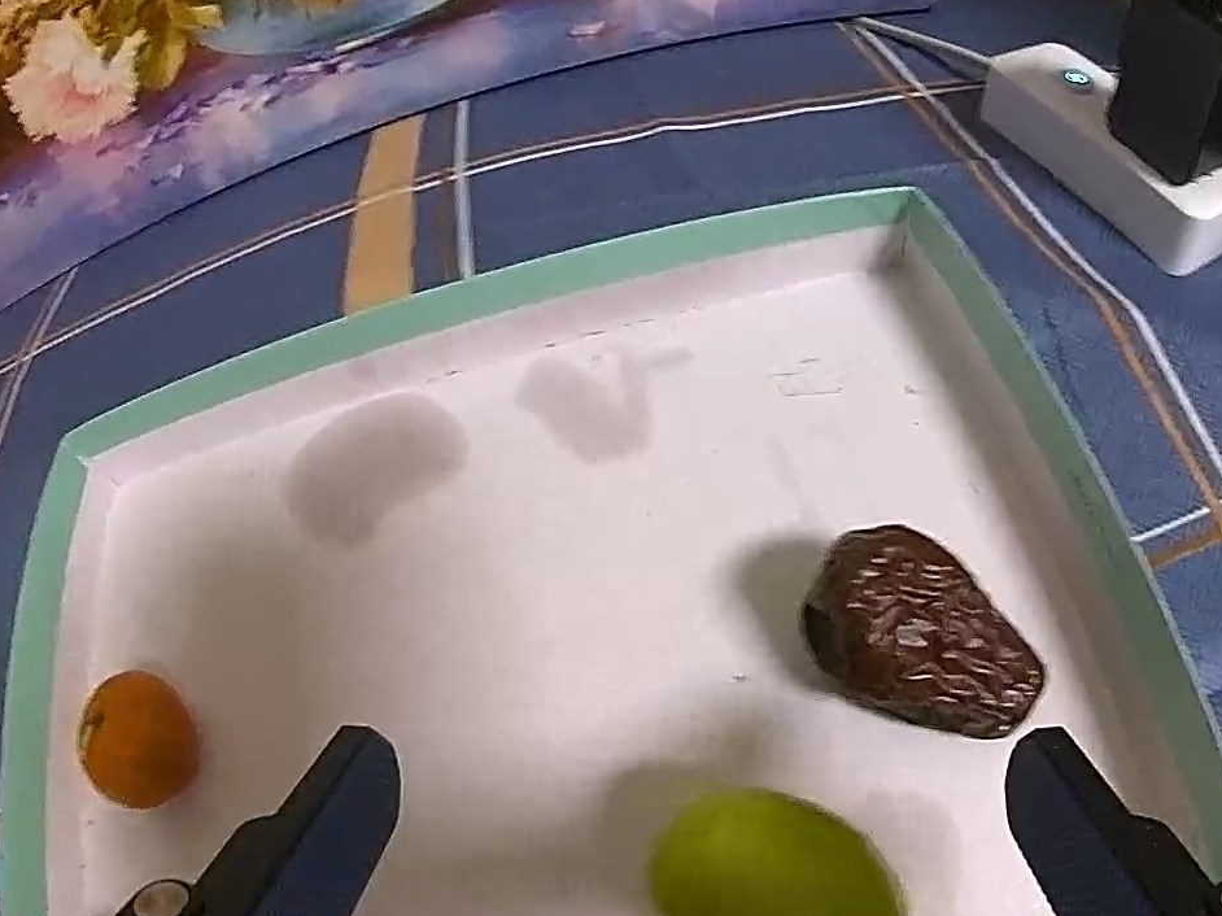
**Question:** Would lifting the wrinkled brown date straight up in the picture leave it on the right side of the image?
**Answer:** Yes.

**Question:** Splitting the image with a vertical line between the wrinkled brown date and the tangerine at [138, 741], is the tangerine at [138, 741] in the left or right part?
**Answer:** Left.

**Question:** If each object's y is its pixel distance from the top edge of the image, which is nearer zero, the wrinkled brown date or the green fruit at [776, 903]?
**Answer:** The wrinkled brown date.

